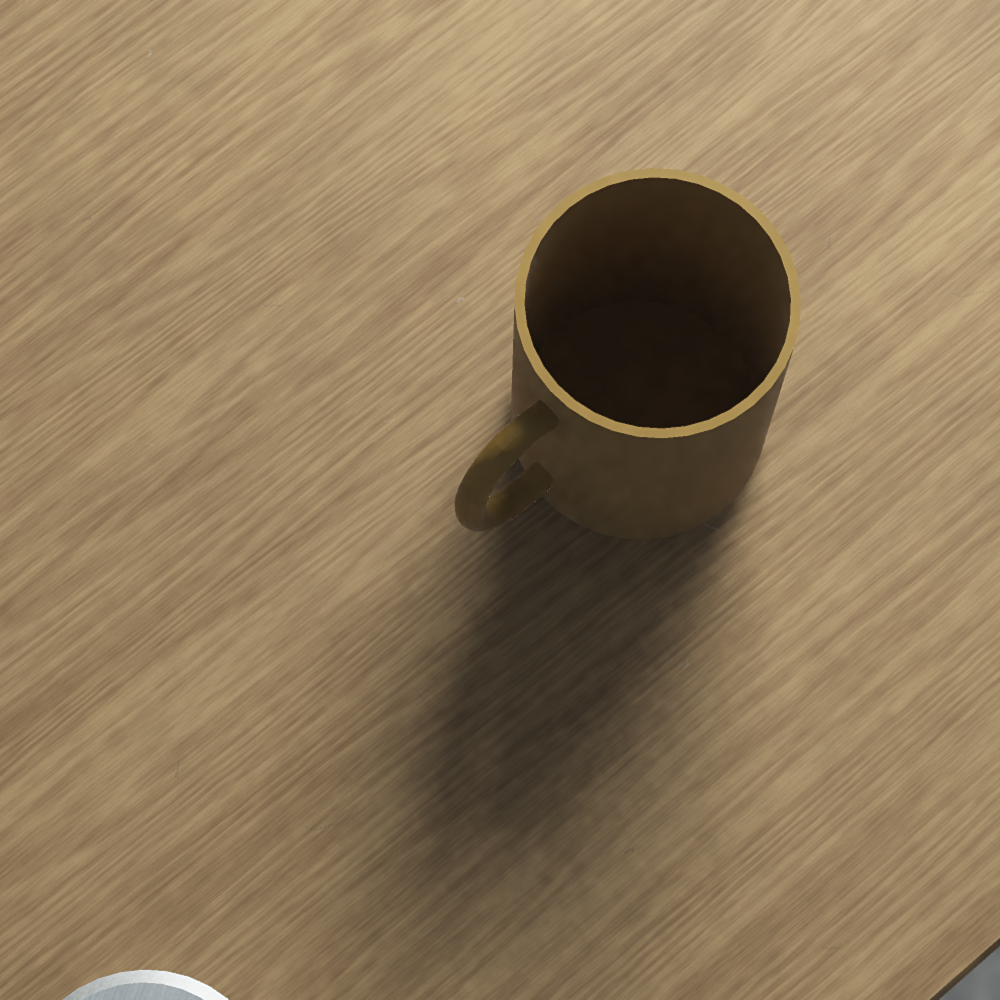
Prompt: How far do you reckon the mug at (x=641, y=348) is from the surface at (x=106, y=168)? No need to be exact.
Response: around 0.20 meters

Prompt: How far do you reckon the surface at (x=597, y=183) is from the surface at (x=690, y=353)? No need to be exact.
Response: around 0.12 meters

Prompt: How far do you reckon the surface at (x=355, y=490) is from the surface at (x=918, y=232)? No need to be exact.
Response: around 0.21 meters

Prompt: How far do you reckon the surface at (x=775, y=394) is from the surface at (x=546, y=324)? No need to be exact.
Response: around 0.11 meters

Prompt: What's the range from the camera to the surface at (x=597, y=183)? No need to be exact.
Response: around 0.90 meters

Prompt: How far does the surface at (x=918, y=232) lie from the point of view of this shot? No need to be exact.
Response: around 1.01 meters

